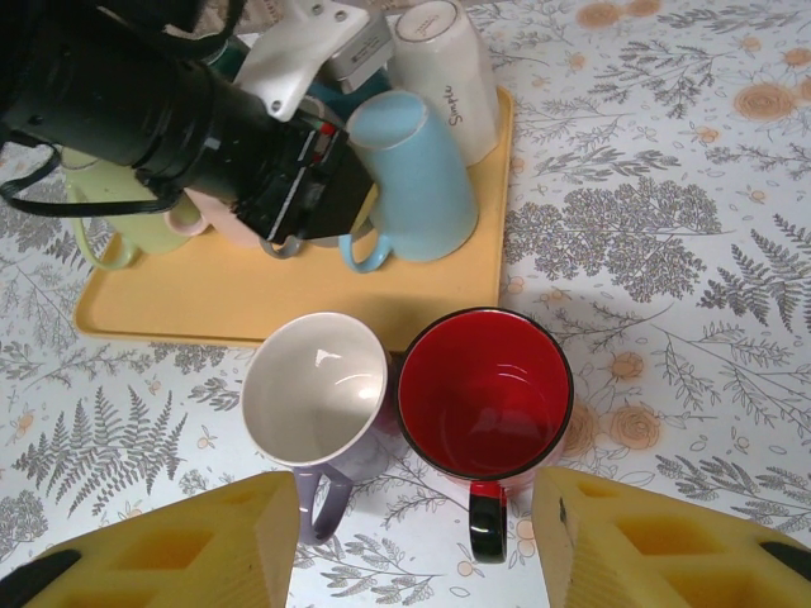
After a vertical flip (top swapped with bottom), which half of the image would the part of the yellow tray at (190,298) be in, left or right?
left

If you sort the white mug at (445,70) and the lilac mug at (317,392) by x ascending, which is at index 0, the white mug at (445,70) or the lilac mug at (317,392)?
the lilac mug

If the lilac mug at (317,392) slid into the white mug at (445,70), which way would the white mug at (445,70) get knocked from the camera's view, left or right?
right

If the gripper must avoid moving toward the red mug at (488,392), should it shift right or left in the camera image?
left

